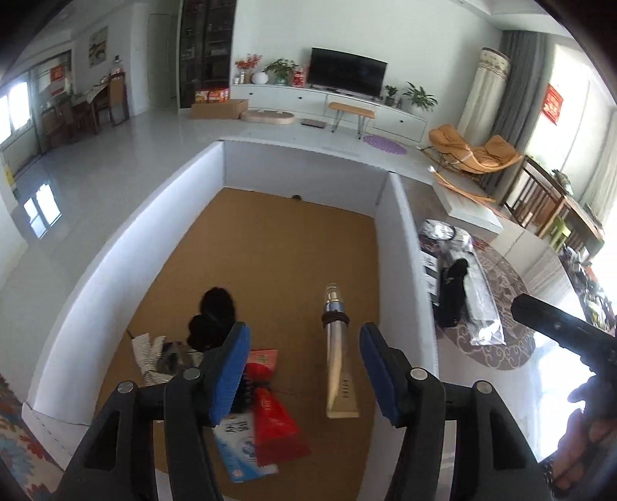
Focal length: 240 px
From where the picture was taken, the surface at (170, 187) is about 0.9 feet away.
The range from the camera to the surface at (137, 96) is 8.0 feet.
The depth at the surface at (189, 356) is 0.6 feet.
The photo places the surface at (451, 173) at a depth of 6.6 feet.
The estimated depth of the surface at (465, 151) from the camera is 4.7 feet.
The real-world distance between the surface at (451, 173) and the surface at (243, 91) is approximately 8.4 feet.
From the viewpoint of this photo, the surface at (173, 253) is 1.0 feet away.
Along the camera's viewing axis, the surface at (243, 91) is 7.2 feet out.
